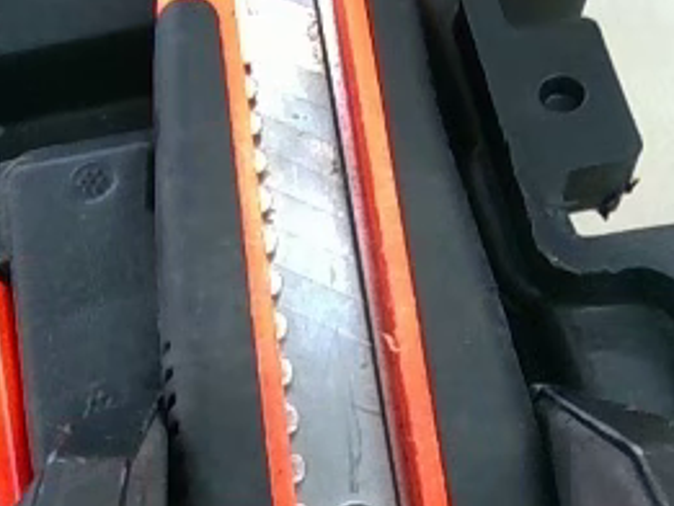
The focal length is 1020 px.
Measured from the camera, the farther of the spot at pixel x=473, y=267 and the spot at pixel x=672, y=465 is the spot at pixel x=473, y=267.
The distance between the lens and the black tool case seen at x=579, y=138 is 11.3 cm.
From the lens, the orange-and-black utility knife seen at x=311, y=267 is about 10.3 cm away.
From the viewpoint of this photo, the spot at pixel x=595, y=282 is 10.7 cm away.
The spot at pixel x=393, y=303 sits 9.8 cm from the camera.
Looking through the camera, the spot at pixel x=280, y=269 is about 10.2 cm away.
